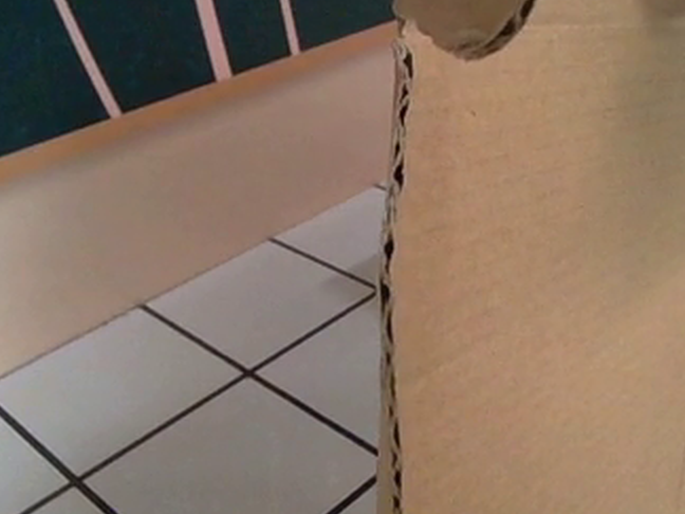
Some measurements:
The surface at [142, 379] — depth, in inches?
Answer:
17.0
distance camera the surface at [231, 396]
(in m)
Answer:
0.414
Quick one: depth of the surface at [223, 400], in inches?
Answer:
16.2
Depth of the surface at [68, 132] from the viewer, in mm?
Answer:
428
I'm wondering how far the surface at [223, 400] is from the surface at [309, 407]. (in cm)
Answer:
4.4
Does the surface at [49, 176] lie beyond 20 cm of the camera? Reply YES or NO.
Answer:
YES.
